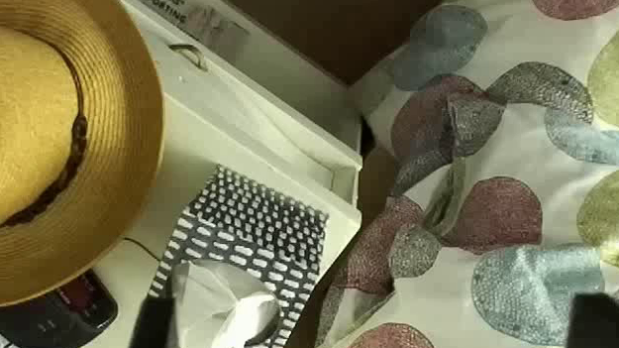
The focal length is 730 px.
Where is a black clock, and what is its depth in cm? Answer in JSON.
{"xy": [62, 317], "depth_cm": 69.0}
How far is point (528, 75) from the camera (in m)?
0.88
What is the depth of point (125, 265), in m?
0.70
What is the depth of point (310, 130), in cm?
81.5
